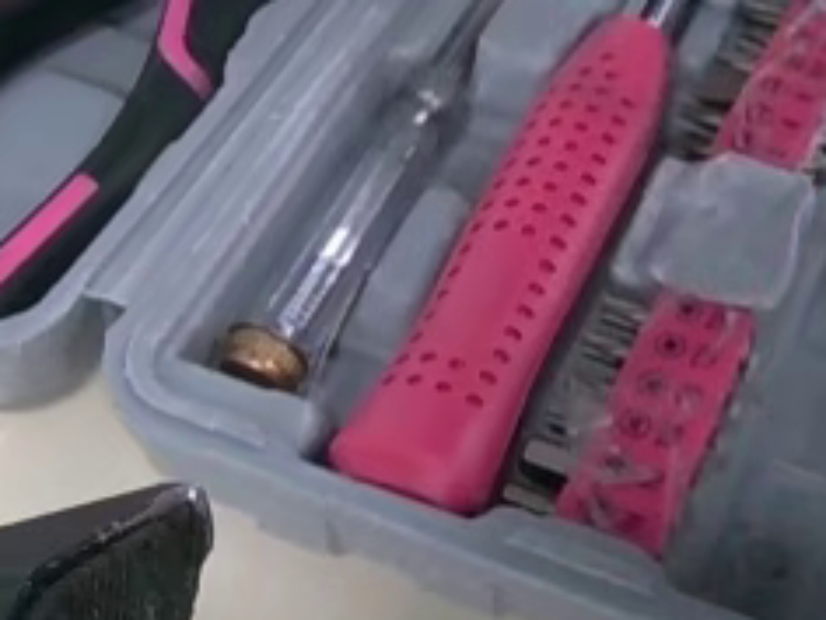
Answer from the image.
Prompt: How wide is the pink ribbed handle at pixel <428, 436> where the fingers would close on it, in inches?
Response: 0.9 in.

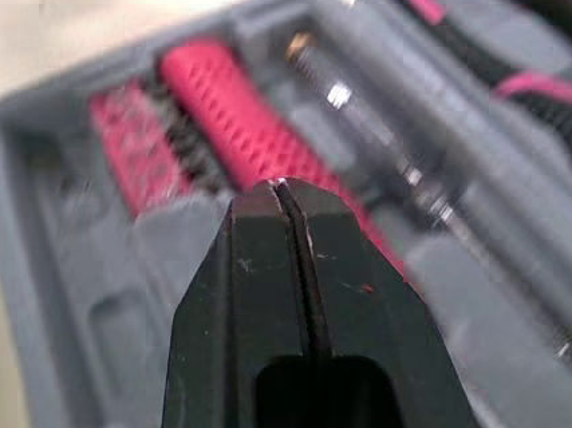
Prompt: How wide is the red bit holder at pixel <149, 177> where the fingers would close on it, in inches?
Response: 0.7 in.

